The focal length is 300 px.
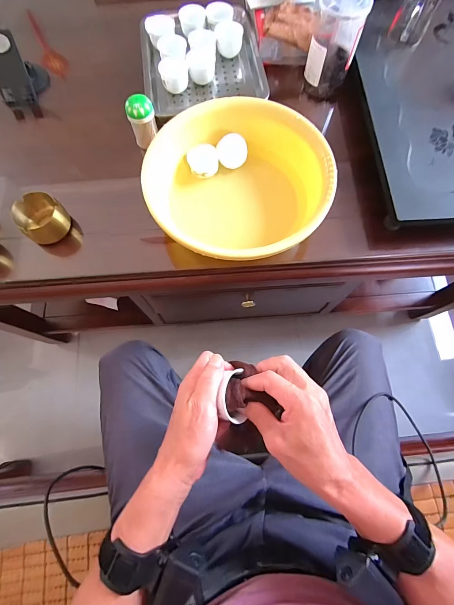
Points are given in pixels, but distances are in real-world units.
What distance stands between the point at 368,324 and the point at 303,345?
0.755 ft

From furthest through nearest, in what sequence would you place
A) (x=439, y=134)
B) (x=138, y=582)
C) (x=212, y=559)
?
(x=439, y=134)
(x=212, y=559)
(x=138, y=582)

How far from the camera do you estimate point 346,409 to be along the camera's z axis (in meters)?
0.505

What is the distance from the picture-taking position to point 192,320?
0.944 meters

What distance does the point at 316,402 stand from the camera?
0.945 feet

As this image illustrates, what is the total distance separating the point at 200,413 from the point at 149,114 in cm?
50.9

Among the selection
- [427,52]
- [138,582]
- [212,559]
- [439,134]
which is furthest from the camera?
[427,52]

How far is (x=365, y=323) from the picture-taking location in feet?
3.336

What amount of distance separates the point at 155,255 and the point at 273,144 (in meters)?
0.461

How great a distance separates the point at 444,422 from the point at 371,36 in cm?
102.1

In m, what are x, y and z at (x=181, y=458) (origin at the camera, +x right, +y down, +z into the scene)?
(-0.043, 0.148, 0.286)

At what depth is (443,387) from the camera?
0.950 metres

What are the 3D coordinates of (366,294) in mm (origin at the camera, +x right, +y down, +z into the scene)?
(404, -22, 874)

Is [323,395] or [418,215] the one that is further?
[418,215]

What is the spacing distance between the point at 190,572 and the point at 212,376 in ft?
0.556

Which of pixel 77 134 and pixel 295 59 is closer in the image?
pixel 295 59

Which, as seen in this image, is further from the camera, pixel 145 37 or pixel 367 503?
pixel 145 37

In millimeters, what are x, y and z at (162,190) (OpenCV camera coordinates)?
(-106, -186, 499)

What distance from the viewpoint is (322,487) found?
28.4 centimetres

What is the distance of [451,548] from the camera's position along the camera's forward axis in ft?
0.948

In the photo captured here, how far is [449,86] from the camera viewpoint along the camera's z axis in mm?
565

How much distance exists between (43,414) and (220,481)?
7.258 feet

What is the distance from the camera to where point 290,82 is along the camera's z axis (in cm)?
69.8
